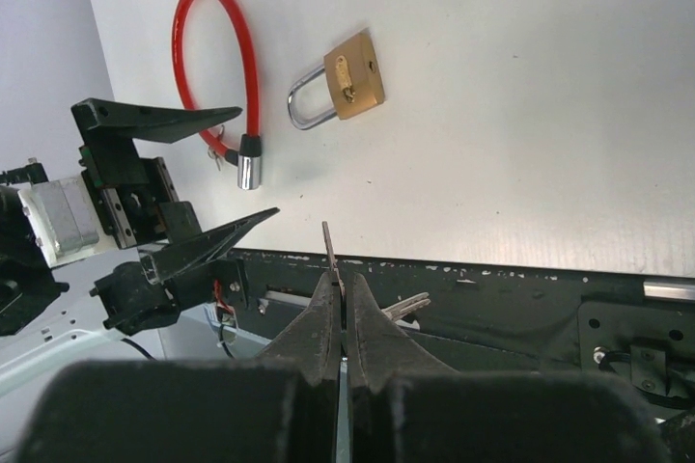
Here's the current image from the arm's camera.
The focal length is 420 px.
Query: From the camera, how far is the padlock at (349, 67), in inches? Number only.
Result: 13.2
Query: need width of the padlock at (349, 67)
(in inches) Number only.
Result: 2.0
